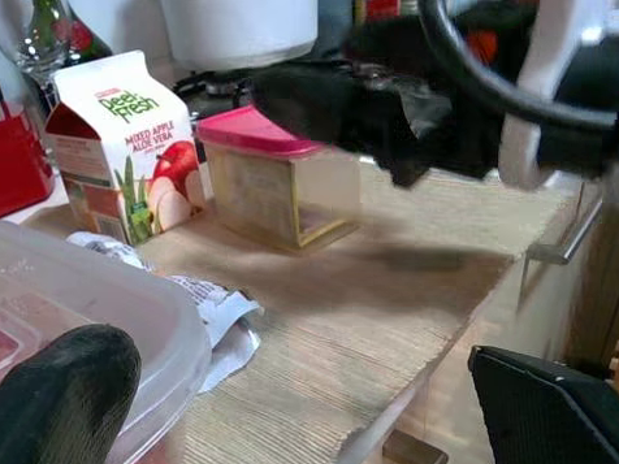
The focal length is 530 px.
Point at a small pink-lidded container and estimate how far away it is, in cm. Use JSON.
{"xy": [288, 190], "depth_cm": 27.1}
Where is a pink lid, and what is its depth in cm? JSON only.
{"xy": [243, 130], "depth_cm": 28.2}
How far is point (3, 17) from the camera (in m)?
0.508
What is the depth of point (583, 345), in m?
0.913
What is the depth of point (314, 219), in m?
0.288
